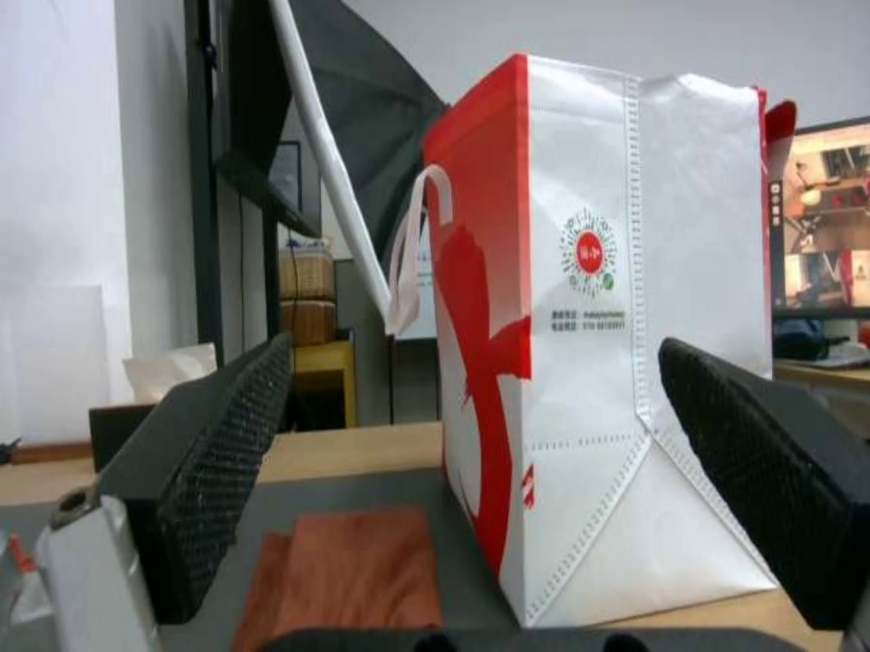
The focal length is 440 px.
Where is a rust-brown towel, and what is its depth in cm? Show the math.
Pixel: (349, 569)
Edge pixels: (250, 586), (433, 562)
Apparent size = √((433 − 250)² + (586 − 562)²) = 185 px
Real size ≈ 14.5 cm
Depth = focal length × real size / apparent size = 440 × 14.5 / 185 = 34.5 cm
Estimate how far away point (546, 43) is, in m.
2.70
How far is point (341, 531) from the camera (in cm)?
41.2
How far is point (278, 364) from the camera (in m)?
0.11
